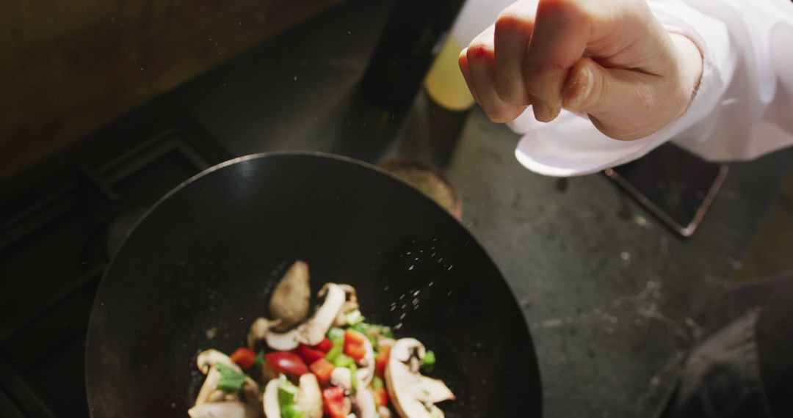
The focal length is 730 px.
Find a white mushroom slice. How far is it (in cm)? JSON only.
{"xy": [311, 324], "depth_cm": 44.4}
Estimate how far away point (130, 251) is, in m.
0.368
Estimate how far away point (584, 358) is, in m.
0.570
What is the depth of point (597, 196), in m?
0.663
